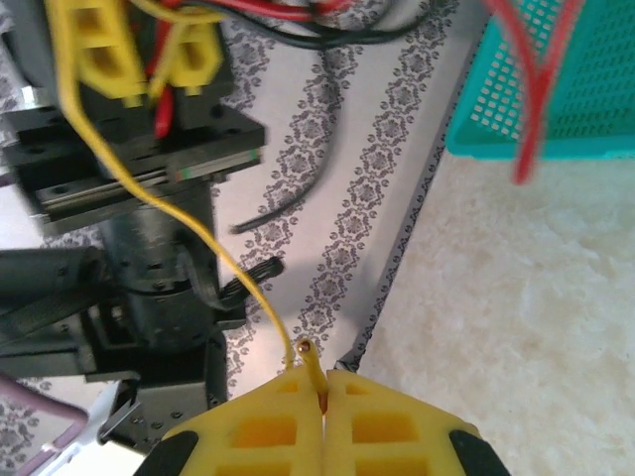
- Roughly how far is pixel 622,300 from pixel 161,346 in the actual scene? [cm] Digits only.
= 36.5
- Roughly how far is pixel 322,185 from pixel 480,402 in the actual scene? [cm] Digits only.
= 39.5
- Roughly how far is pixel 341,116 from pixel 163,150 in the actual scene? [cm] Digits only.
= 53.7
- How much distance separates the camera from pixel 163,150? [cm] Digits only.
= 14.7
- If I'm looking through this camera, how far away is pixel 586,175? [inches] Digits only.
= 15.5
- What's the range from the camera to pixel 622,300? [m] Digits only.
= 0.329
